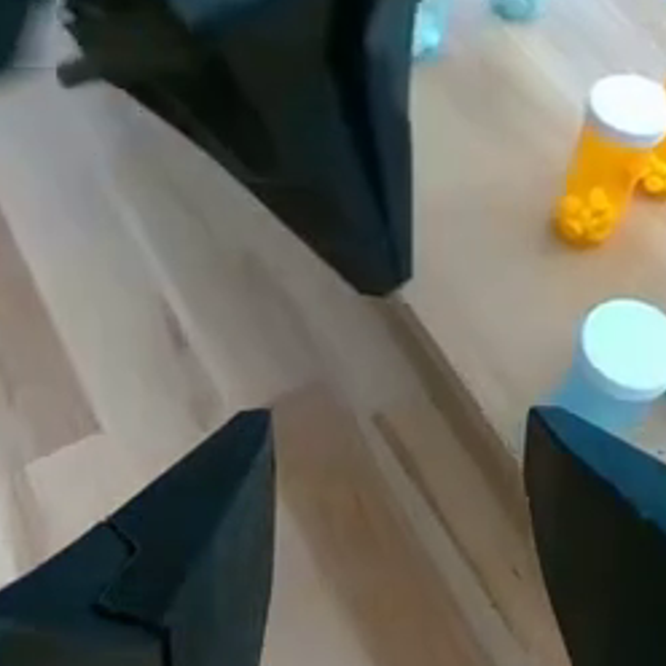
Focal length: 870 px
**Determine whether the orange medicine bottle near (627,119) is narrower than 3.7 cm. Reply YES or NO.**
YES

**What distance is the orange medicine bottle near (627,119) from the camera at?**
In this image, the depth of the orange medicine bottle near (627,119) is roughly 26.7 cm.

